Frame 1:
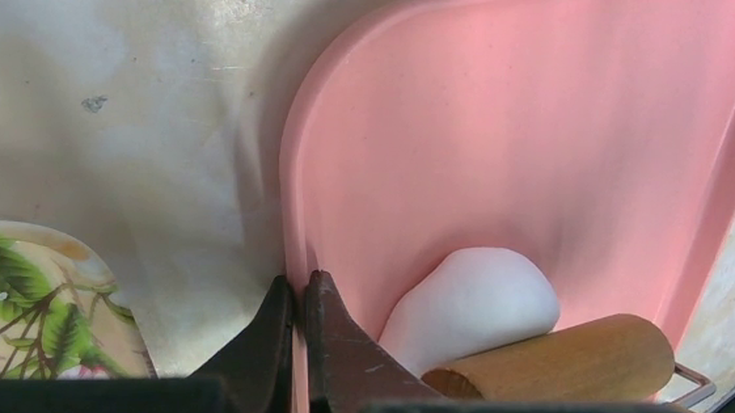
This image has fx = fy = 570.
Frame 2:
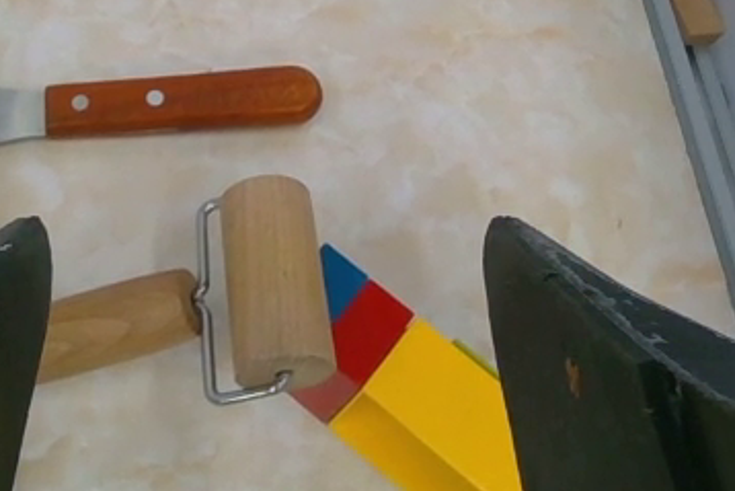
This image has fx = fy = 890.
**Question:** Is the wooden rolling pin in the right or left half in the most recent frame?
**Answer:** left

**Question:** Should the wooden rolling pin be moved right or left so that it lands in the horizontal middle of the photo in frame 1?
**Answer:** left

